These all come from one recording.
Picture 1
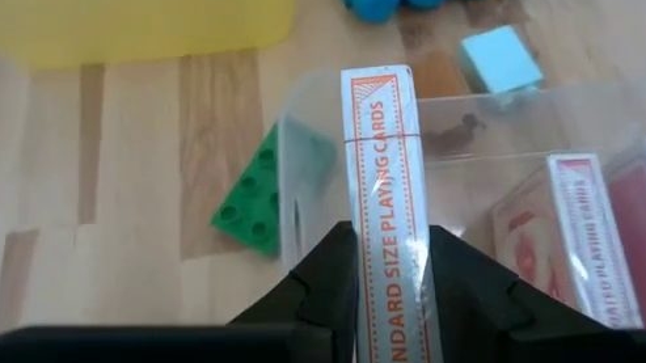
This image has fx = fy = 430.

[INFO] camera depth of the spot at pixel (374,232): 94 millimeters.
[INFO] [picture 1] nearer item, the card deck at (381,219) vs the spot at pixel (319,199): The card deck at (381,219).
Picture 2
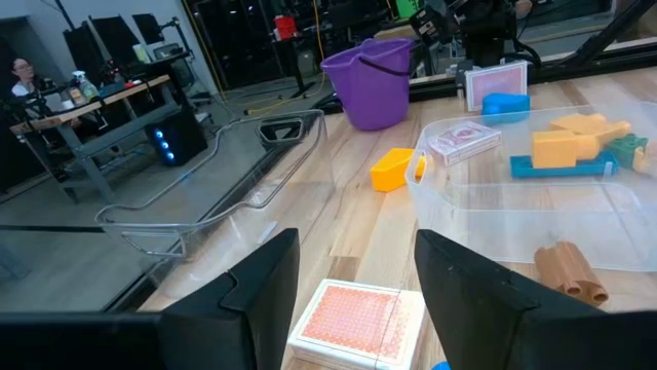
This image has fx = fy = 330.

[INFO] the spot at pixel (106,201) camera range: 3248 millimeters.
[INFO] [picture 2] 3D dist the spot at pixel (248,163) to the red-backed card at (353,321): 404 millimeters.
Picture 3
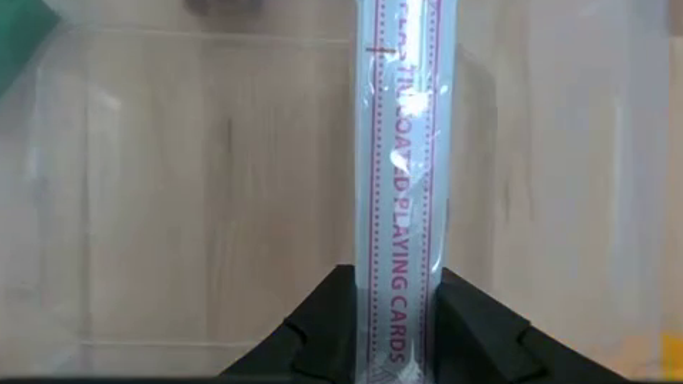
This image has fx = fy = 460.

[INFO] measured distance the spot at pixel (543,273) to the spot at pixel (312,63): 123 millimeters.
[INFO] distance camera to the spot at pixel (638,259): 184 millimeters.
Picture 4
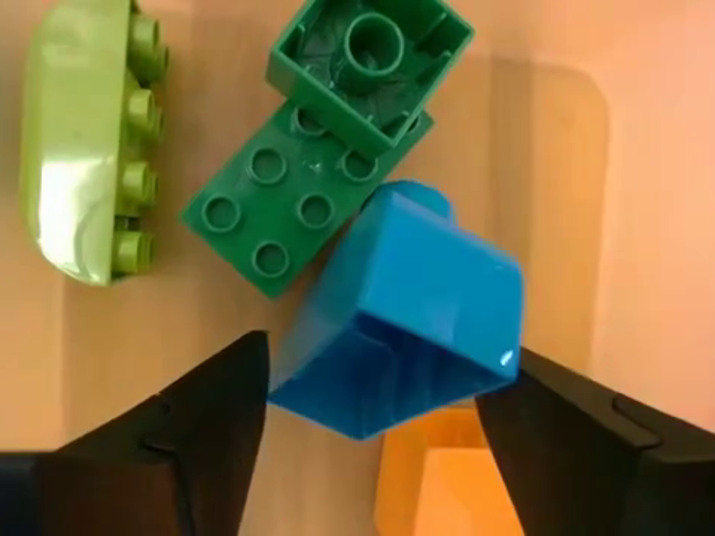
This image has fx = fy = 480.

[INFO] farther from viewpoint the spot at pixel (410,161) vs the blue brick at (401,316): The spot at pixel (410,161).
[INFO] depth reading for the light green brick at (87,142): 101 millimeters.
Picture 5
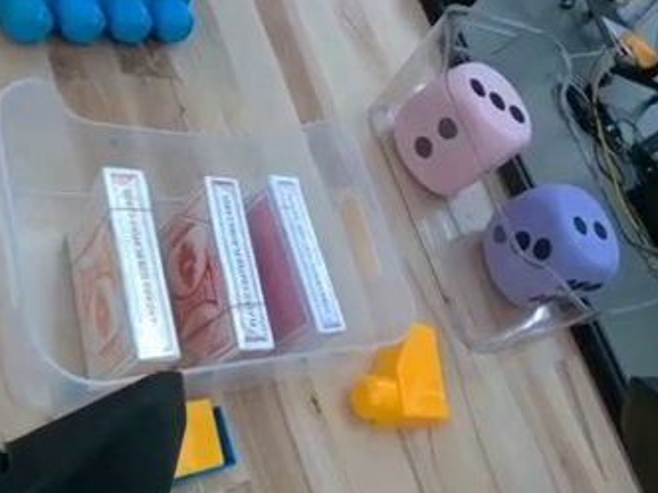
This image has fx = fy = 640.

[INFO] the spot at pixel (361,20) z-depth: 610 millimeters.
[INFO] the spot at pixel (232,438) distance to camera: 345 millimeters.
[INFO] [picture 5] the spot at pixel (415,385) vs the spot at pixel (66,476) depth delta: 326 millimeters.
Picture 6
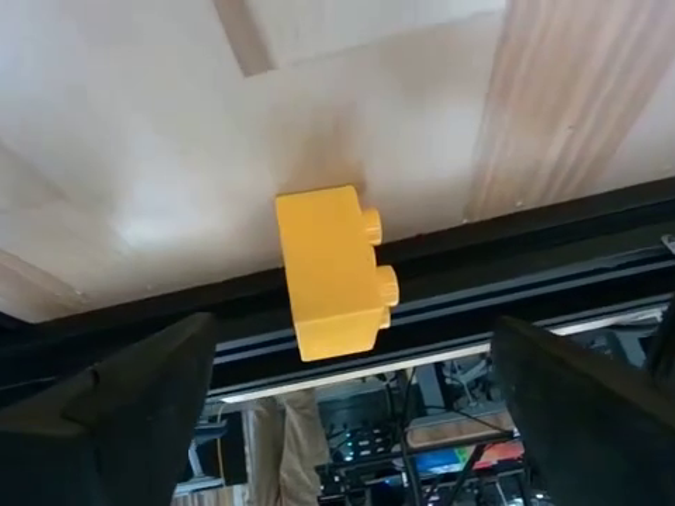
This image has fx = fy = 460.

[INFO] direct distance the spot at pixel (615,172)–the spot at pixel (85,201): 131 millimeters.
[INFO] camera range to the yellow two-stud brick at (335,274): 101 millimeters.
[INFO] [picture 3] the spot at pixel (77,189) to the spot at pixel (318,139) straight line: 93 millimeters.
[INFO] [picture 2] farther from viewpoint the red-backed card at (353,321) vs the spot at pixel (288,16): The spot at pixel (288,16).
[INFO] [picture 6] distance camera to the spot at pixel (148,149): 85 millimeters.
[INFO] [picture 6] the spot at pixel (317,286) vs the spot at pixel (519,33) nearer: The spot at pixel (519,33).
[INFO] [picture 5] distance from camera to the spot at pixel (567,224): 493 millimeters.
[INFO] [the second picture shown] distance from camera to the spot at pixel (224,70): 5107 millimeters.
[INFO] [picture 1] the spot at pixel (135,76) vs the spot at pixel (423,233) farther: The spot at pixel (135,76).
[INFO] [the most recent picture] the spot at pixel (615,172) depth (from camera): 125 millimeters.
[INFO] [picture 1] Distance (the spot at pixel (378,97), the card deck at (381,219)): 31 millimeters.
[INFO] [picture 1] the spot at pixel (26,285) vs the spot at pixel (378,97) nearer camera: The spot at pixel (378,97).
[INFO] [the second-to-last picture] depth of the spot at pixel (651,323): 2418 millimeters.
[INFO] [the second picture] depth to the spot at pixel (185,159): 3714 millimeters.
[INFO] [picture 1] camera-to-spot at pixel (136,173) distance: 233 millimeters.
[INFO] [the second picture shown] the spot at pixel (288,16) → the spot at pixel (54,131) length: 3021 millimeters.
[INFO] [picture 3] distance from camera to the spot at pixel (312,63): 181 millimeters.
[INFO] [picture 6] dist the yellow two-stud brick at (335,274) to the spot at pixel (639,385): 57 millimeters.
